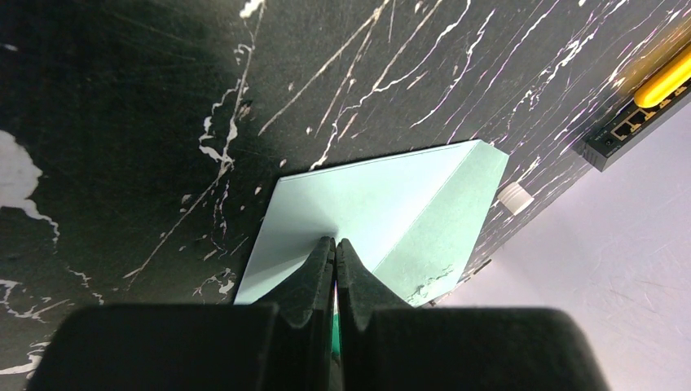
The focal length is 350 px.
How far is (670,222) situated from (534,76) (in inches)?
24.15

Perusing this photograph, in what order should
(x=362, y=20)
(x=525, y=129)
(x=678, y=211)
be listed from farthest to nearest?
(x=678, y=211) > (x=525, y=129) > (x=362, y=20)

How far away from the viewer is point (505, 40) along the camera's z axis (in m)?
0.11

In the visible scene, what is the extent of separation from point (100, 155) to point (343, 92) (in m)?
0.05

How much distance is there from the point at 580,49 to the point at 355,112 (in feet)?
0.41

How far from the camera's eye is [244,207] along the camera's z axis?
9.8cm

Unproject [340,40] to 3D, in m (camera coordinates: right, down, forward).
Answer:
(0.000, -0.033, 0.072)

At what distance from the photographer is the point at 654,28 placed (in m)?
0.19

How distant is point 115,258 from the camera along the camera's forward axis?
8.3cm

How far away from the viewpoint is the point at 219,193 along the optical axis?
0.09m

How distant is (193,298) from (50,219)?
6.4 cm

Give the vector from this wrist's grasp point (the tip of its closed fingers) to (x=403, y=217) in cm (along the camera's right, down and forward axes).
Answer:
(3.5, -0.8, 3.2)

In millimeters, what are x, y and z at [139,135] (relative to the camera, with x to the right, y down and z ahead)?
(-36, -11, 63)

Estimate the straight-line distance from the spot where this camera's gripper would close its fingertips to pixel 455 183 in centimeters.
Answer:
7.8

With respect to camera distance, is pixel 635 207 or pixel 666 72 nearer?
pixel 666 72

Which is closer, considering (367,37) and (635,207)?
(367,37)

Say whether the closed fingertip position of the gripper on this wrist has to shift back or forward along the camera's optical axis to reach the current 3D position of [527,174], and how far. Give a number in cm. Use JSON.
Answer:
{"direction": "forward", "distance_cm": 15.2}

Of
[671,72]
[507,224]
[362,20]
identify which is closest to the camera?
[362,20]

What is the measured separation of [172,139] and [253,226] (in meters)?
0.04

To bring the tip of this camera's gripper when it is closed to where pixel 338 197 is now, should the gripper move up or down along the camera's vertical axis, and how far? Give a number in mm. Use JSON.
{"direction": "up", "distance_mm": 18}

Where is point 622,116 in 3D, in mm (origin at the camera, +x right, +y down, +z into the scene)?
(275, -80, 337)

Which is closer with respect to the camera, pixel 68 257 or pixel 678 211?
pixel 68 257

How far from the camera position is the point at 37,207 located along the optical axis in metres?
0.06

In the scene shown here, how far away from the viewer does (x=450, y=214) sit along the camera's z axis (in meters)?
0.20

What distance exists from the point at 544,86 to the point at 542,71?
1.8 cm

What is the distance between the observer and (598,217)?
62.0 cm

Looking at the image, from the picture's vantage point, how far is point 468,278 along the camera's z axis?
813mm
